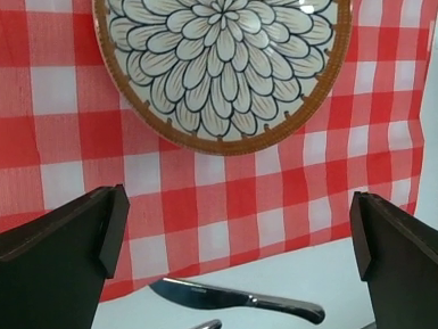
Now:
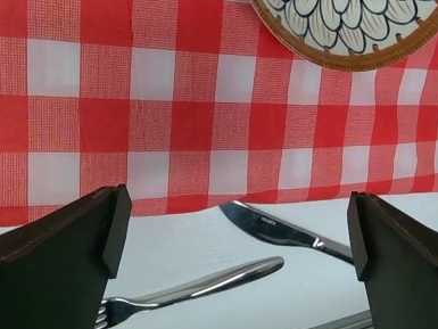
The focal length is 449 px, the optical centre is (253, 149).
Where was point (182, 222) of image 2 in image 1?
[114, 306]
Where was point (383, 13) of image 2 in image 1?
[271, 94]
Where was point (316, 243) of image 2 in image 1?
[250, 300]
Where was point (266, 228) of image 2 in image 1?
[198, 296]
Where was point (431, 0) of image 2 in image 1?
[312, 78]
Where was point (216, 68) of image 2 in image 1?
[123, 168]
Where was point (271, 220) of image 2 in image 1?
[201, 288]
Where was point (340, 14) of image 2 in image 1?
[231, 102]
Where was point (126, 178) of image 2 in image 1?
hidden
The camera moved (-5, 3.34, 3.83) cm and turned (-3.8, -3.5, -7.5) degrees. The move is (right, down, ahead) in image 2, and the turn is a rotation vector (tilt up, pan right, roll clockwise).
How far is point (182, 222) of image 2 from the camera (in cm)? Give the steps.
In image 1: (114, 306)
Lens distortion: small
Without the rotation = (114, 306) rotated by (3.8, 3.5, 7.5) degrees = (129, 254)
Parallax in x = 129 - 182 = -53 px
Pixels from centre = 129 - 253 = -124 px
Depth = (focal length × move right - pixels from centre × move ahead) / parallax = (449 × (-5) - (-124) × 3.83) / (-53) = (-2245 - (-474.92)) / (-53) = -1770.08 / (-53) = 33.4 cm
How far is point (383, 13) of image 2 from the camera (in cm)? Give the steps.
In image 1: (271, 94)
Lens distortion: small
Without the rotation = (271, 94) rotated by (3.8, 3.5, 7.5) degrees = (308, 68)
Parallax in x = 308 - 383 = -75 px
Pixels from centre = 308 - 253 = 55 px
Depth = (focal length × move right - pixels from centre × move ahead) / parallax = (449 × (-5) - 55 × 3.83) / (-75) = (-2245 - 210.65) / (-75) = -2455.65 / (-75) = 32.7 cm
